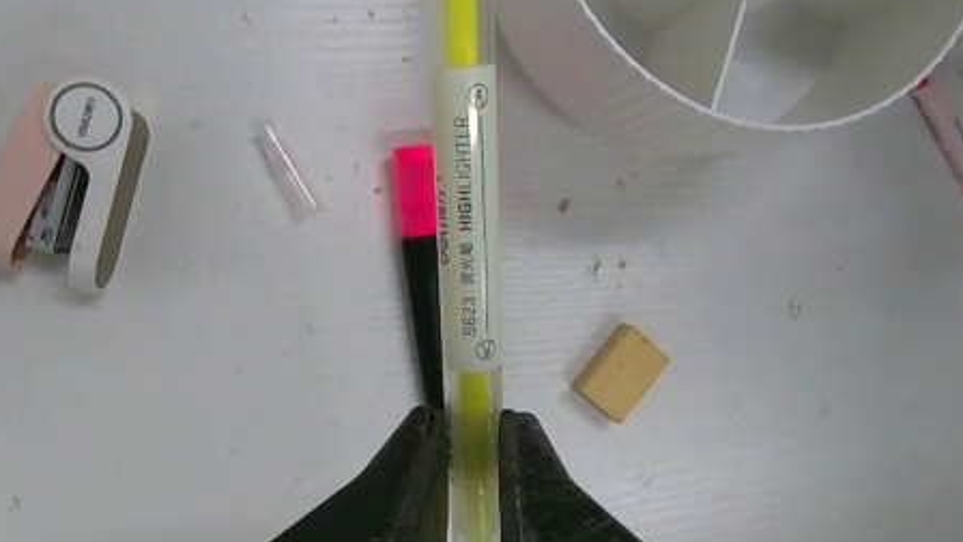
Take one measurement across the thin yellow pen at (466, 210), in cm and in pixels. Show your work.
Actual size ≈ 1.0 cm
Edge pixels: (436, 211), (496, 210)
Size in the image = √((496 - 436)² + (211 - 210)²) = 60 px
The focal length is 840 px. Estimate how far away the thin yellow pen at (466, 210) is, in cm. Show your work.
Distance from the camera = focal length · actual size / size in the image = 840 · 1.0 / 60 = 14.0 cm
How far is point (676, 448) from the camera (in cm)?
34.0
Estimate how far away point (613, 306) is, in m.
0.33
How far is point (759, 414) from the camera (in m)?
0.35
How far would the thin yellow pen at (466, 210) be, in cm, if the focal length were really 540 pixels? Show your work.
Distance from the camera = focal length · actual size / size in the image = 540 · 1.0 / 60 = 9.0 cm
